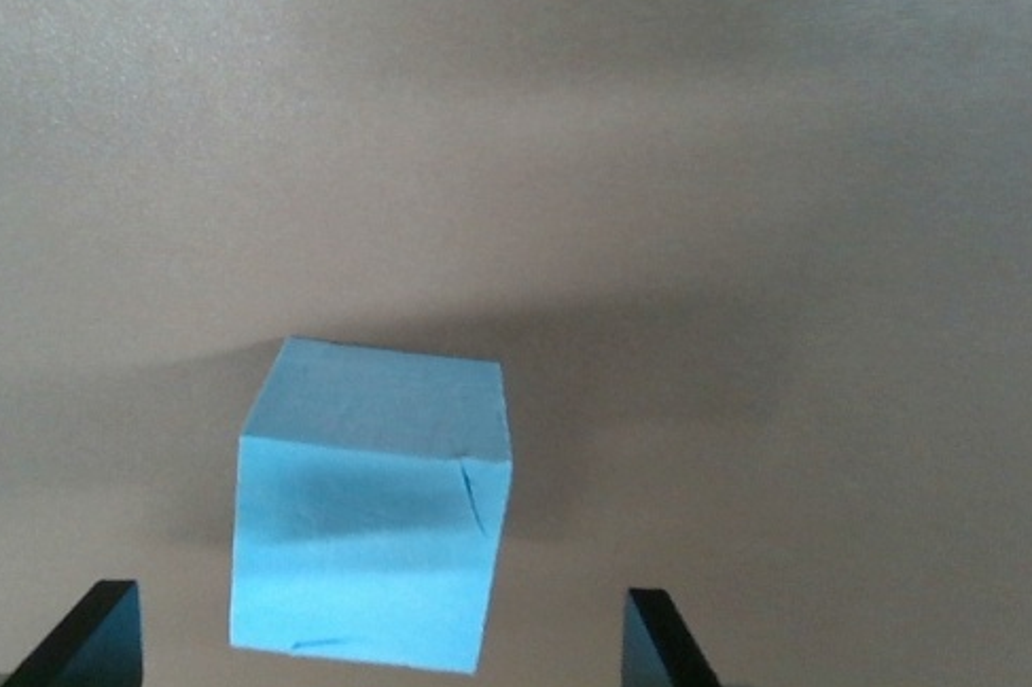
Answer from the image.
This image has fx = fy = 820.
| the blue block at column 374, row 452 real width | 0.06 m |
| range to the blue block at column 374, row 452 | 0.18 m |
